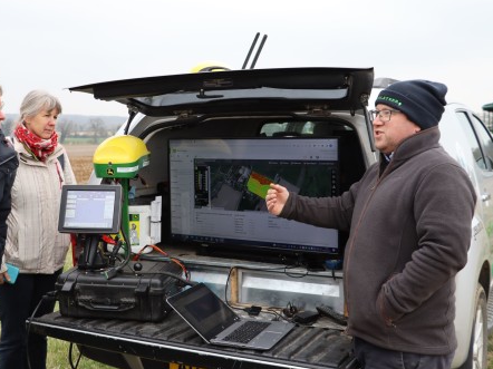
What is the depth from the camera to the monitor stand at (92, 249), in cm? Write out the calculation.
Opposite edges: (91, 234), (91, 269)
Real span across the line of sight ≈ 19.9 cm
Apparent span = 269 - 234 = 35 px
Focal length ≈ 600 px
Distance = focal length × real span / apparent span = 600 × 19.9 / 35 = 341.1 cm
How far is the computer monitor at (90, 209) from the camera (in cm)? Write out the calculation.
Opposite edges: (59, 210), (121, 210)
Real span across the line of sight ≈ 34.6 cm
Apparent span = 121 - 59 = 62 px
Distance = focal length × real span / apparent span = 600 × 34.6 / 62 = 334.8 cm
